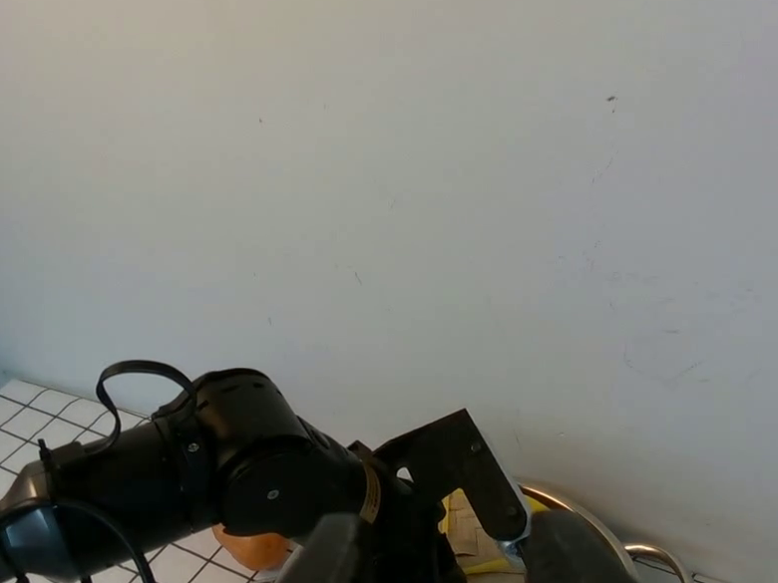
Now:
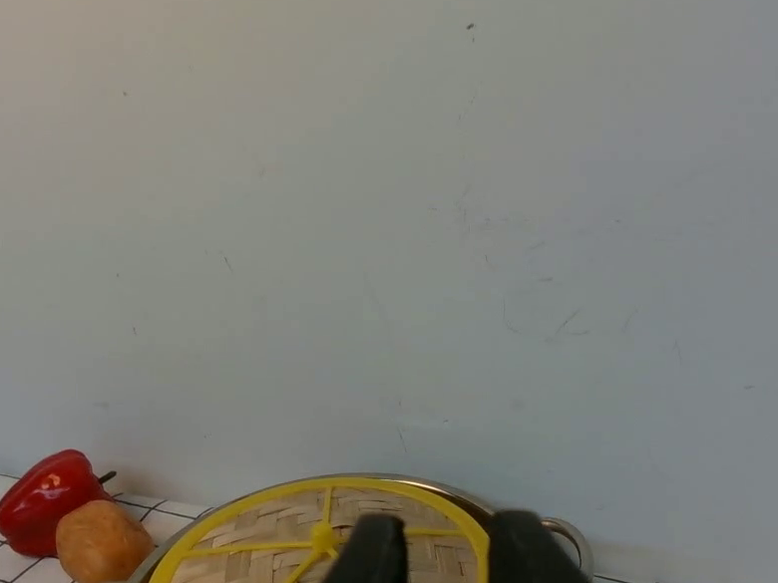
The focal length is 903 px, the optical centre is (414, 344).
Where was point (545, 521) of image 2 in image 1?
[652, 531]
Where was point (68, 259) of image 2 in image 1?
[206, 260]
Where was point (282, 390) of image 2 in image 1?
[407, 391]
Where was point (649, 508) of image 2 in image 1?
[755, 533]
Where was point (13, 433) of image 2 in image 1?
[160, 391]
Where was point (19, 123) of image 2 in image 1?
[157, 140]
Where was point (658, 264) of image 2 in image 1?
out of view
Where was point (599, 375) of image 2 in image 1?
[716, 420]
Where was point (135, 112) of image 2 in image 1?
[268, 144]
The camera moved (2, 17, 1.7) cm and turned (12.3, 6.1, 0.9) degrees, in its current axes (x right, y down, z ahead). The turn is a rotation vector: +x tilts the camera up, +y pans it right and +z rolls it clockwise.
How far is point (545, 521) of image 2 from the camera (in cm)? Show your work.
In image 1: (652, 531)
Lens distortion: small
Without the rotation = (652, 531) rotated by (-12.3, -6.1, -0.9) degrees = (569, 736)
Disparity in y = 736 - 521 = 215 px
Pixels from centre = 736 - 344 = 392 px
Depth = (focal length · move down - pixels from centre · move ahead) / disparity = (903 · 17 - 392 · 1.7) / 215 = (15351 - 666.4) / 215 = 14684.6 / 215 = 68.3 cm
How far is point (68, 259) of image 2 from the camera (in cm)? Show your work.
In image 1: (206, 260)
Lens distortion: small
Without the rotation = (206, 260) rotated by (-12.3, -6.1, -0.9) degrees = (101, 459)
Disparity in y = 459 - 259 = 200 px
Pixels from centre = 459 - 344 = 115 px
Depth = (focal length · move down - pixels from centre · move ahead) / disparity = (903 · 17 - 115 · 1.7) / 200 = (15351 - 195.5) / 200 = 15155.5 / 200 = 75.8 cm
